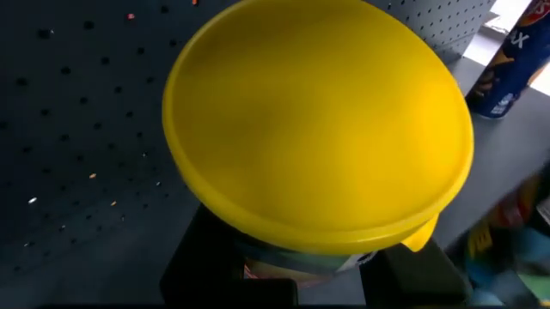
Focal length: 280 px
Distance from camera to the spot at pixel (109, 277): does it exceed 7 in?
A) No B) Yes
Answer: B
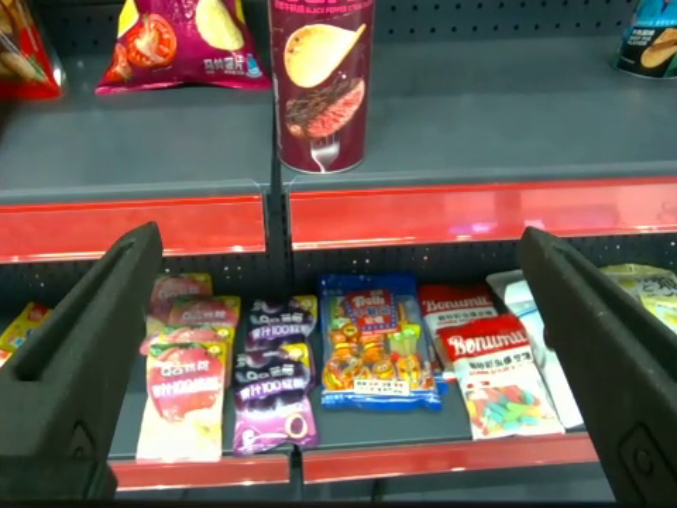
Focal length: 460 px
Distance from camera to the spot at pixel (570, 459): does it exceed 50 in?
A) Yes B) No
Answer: B
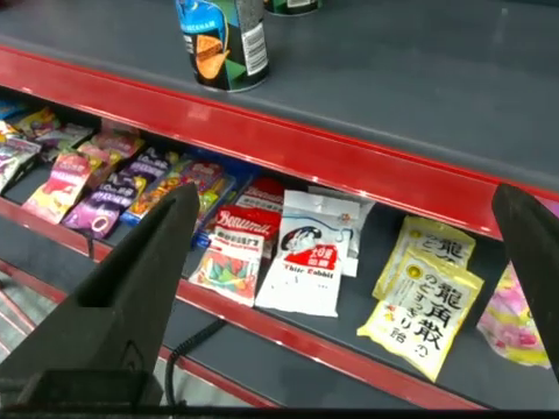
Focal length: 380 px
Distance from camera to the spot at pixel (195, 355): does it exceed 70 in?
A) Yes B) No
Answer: B
